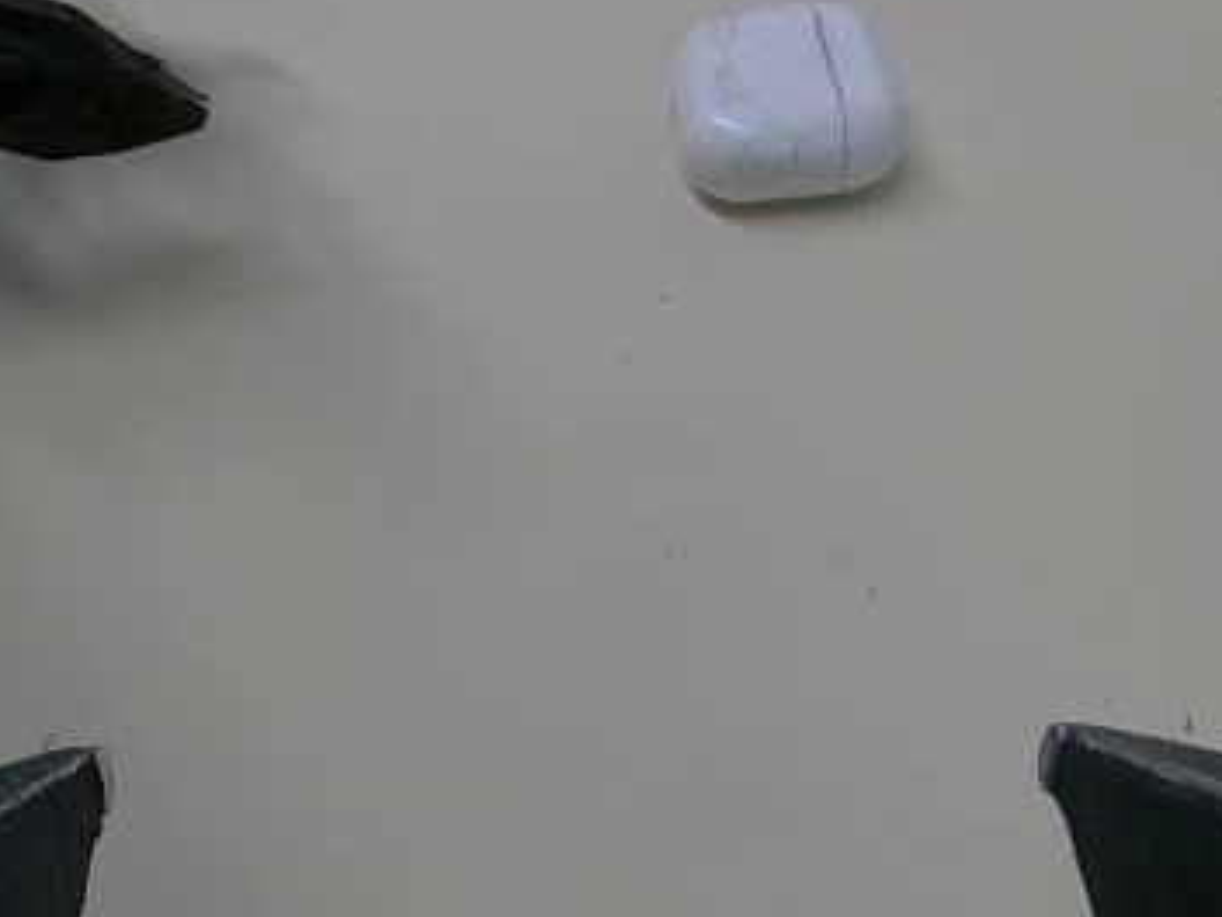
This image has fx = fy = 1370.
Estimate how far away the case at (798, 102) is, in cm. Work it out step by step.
Actual size ≈ 4.2 cm
Endpoints: (677, 120), (897, 89)
Apparent size = √((897 - 677)² + (120 - 89)²) = 222 px
Depth = focal length · actual size / apparent size = 1370 · 4.2 / 222 = 25.9 cm
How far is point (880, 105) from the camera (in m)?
0.256
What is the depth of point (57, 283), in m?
0.282
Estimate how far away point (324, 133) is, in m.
0.302
